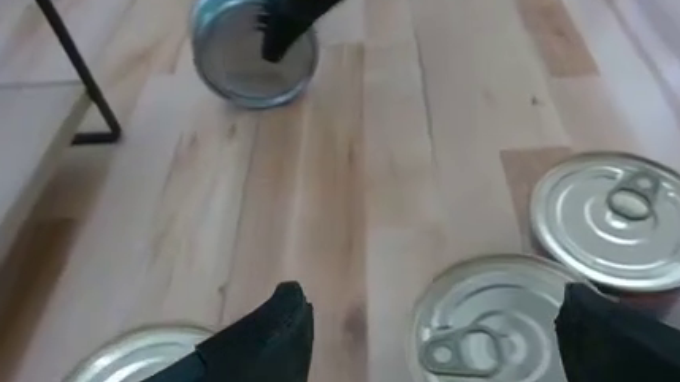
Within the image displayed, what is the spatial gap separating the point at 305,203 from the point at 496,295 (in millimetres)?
143

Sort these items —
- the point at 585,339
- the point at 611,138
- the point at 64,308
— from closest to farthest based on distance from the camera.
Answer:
the point at 585,339
the point at 64,308
the point at 611,138

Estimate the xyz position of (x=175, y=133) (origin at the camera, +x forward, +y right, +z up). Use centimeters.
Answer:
(38.3, -11.7, 4.0)

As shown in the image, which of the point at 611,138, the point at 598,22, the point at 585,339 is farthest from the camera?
the point at 598,22

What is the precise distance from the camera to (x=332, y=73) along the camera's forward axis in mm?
411

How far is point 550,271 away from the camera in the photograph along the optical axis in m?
0.21

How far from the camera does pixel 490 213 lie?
0.29m

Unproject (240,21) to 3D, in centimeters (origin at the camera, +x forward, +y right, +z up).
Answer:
(34.3, -6.3, 10.8)

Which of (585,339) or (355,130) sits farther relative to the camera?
(355,130)

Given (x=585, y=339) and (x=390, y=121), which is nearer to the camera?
(x=585, y=339)

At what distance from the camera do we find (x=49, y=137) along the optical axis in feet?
1.05

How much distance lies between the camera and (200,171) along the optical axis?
0.35 meters

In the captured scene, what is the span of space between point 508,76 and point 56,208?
32.5 centimetres

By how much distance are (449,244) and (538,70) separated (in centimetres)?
18.2

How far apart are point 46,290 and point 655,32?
0.47 meters

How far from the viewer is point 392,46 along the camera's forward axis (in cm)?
42.9

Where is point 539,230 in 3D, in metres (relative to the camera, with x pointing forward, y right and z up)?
(0.230, 0.093, -0.018)

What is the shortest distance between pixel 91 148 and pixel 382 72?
0.22m

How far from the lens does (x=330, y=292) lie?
27.3 centimetres

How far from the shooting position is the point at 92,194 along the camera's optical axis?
0.35 m

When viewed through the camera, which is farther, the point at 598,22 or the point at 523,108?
the point at 598,22

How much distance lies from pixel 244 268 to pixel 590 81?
27.9 centimetres

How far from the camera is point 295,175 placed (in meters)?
0.34
